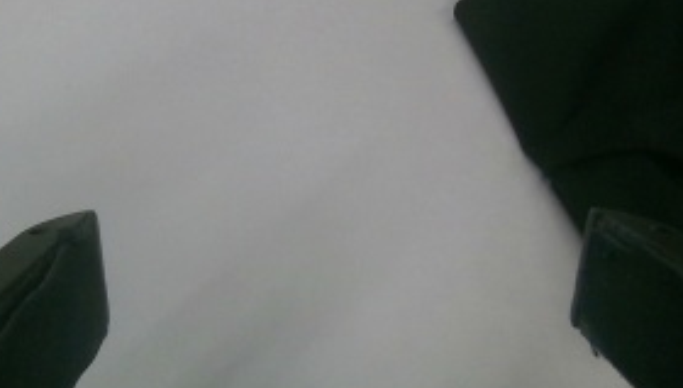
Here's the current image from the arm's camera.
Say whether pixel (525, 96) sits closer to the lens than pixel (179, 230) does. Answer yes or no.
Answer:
no
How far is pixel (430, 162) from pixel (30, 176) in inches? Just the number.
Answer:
5.9
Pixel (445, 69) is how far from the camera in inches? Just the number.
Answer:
9.6
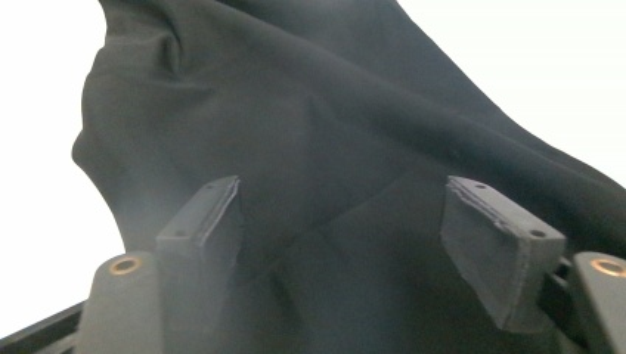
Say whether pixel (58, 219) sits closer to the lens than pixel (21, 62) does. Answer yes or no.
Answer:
yes
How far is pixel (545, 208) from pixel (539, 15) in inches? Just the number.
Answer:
5.8
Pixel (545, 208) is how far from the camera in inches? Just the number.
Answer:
5.0
